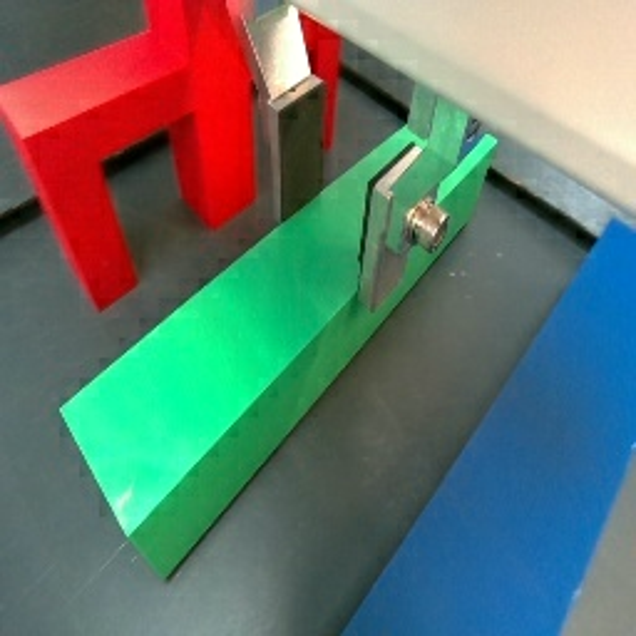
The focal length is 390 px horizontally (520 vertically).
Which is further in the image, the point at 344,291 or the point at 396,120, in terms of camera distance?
the point at 396,120

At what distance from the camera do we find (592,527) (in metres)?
0.105

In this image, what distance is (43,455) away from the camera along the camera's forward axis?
14.4cm

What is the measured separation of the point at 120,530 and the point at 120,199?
13.8cm

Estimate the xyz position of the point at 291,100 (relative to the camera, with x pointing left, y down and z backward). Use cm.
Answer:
(0.7, -6.4, -15.0)

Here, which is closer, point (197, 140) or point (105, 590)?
point (105, 590)

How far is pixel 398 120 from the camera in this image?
0.873ft

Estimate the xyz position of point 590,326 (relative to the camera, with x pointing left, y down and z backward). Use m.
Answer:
(-0.101, 0.002, -0.140)

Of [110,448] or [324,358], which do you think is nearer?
[110,448]

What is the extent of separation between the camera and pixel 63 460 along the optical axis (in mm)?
143

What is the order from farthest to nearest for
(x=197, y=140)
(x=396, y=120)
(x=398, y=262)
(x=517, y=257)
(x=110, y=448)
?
(x=396, y=120), (x=517, y=257), (x=197, y=140), (x=398, y=262), (x=110, y=448)

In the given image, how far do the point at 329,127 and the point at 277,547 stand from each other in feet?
0.603

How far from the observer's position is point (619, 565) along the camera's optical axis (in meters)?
0.138

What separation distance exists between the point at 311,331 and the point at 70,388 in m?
0.100

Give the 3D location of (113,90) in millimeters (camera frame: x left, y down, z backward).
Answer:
(72, -63, -141)

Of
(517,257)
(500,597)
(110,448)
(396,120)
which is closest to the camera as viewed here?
(500,597)

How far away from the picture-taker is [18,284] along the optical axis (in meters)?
0.181

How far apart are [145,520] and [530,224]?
8.81 inches

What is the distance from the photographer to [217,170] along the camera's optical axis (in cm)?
19.0

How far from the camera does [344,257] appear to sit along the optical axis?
16.4 centimetres

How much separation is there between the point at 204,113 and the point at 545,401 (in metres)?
0.157

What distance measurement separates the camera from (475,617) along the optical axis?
94mm

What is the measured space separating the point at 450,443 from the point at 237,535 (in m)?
0.087
